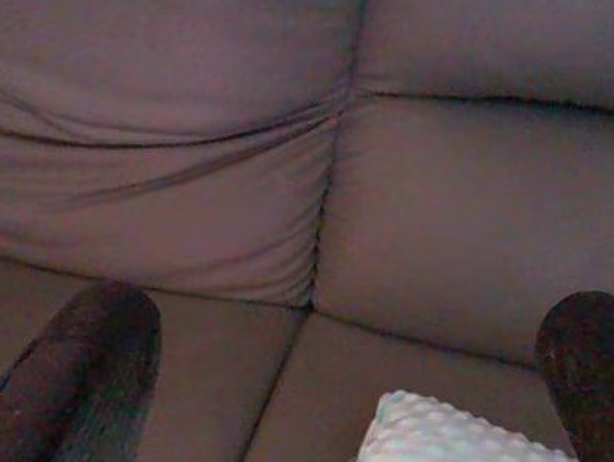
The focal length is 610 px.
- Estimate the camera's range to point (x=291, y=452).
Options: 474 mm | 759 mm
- 474 mm
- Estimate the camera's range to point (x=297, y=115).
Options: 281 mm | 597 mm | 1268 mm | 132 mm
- 597 mm
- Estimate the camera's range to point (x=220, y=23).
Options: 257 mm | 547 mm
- 547 mm
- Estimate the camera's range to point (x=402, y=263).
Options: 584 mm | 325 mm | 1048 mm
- 584 mm
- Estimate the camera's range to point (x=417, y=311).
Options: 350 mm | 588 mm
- 588 mm
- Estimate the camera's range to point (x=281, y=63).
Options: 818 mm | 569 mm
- 569 mm
